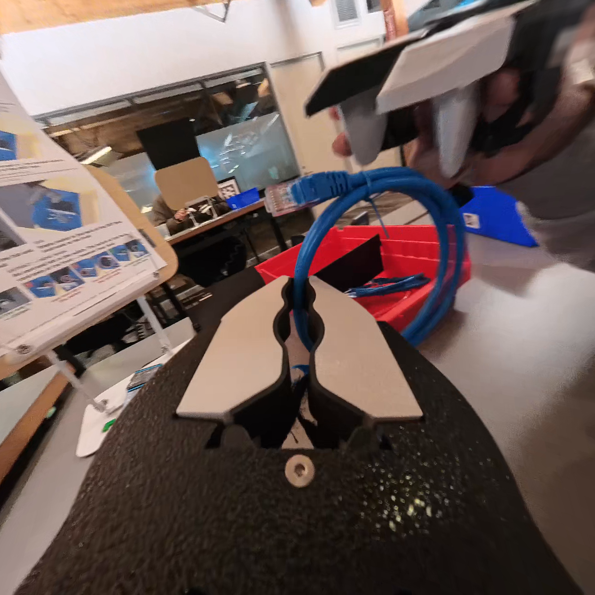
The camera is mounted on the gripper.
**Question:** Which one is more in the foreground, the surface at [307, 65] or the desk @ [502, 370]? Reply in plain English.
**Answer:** Measured from the camera, the closer of the surface at [307, 65] and the desk @ [502, 370] is the desk @ [502, 370].

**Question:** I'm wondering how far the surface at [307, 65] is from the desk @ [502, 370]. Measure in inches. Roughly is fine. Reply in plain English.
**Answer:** As the crow flies, the desk @ [502, 370] to the surface at [307, 65] is 198 inches.

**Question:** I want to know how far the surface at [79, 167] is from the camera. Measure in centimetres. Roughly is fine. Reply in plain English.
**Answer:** The distance between the lens and the surface at [79, 167] is 42 centimetres.

